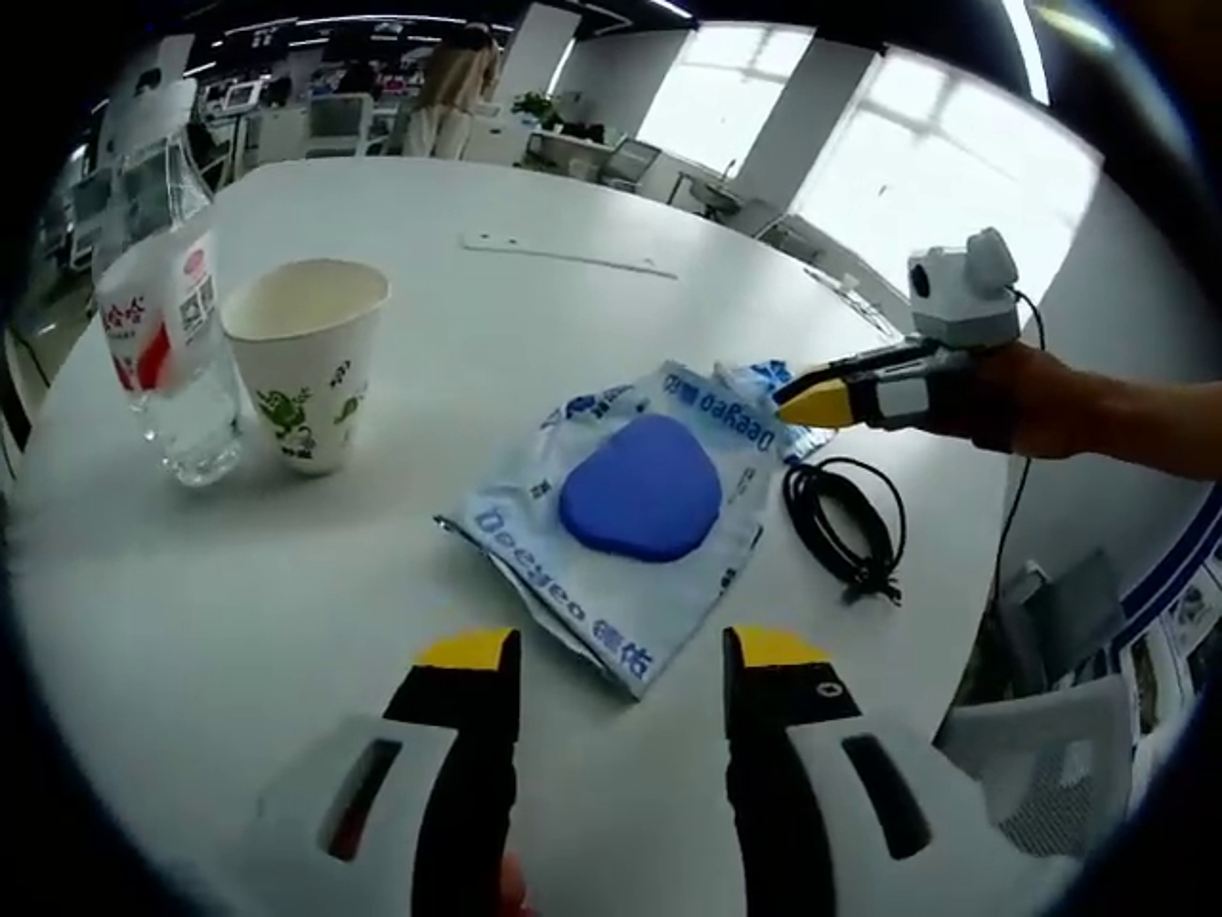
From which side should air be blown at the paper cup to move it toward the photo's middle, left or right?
left
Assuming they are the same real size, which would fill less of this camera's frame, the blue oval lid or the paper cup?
the blue oval lid
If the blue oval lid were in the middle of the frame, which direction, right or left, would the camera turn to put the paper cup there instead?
left
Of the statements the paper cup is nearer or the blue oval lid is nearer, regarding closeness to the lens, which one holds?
the paper cup is nearer
